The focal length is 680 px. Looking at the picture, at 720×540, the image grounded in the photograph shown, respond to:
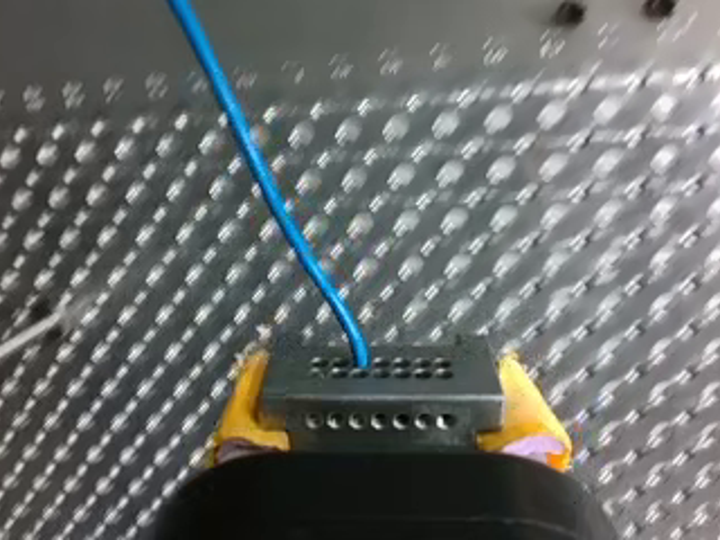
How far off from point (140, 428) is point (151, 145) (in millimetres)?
148

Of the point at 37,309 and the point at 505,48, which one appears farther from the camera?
the point at 37,309

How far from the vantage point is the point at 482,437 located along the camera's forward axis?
11.9 centimetres

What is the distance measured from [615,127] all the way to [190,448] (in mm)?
251

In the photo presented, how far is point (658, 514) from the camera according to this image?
30.2 cm

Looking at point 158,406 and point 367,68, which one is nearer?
point 367,68

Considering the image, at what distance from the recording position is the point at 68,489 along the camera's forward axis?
0.376 meters

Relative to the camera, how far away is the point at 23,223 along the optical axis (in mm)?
324

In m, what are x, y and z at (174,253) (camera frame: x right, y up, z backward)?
(-0.086, 0.008, -0.315)

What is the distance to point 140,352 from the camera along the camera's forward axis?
0.338 meters

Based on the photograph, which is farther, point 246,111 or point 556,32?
point 246,111

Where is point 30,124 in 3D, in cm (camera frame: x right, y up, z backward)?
(-14.6, 6.4, -30.7)

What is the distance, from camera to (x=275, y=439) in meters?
0.119

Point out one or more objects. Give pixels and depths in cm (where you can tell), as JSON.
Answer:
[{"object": "grey connector", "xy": [385, 392], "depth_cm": 11.8}, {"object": "thin blue cable", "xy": [266, 187]}]

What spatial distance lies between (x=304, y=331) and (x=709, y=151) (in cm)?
18.1

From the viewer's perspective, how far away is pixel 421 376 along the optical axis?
12.5 centimetres

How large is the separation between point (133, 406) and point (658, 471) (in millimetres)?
254

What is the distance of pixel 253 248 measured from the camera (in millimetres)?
304
